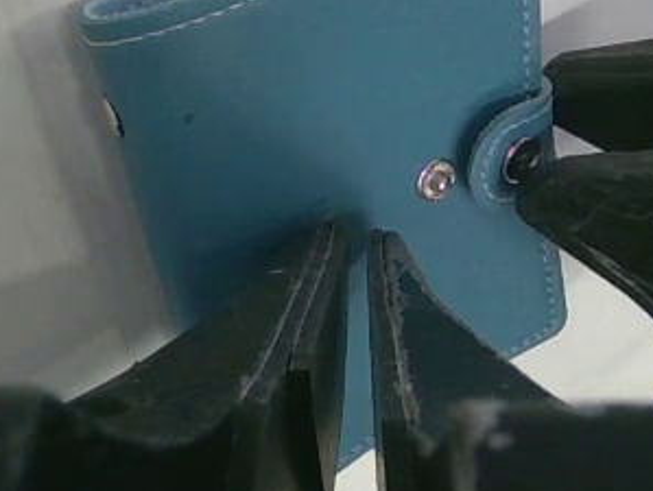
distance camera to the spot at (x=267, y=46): 129 millimeters
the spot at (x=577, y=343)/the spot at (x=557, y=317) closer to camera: the spot at (x=557, y=317)
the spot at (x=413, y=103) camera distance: 149 millimeters
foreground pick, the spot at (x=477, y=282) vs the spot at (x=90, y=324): the spot at (x=90, y=324)
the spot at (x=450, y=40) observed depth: 147 millimeters
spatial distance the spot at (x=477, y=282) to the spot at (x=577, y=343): 96 millimeters
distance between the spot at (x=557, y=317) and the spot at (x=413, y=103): 76 millimeters
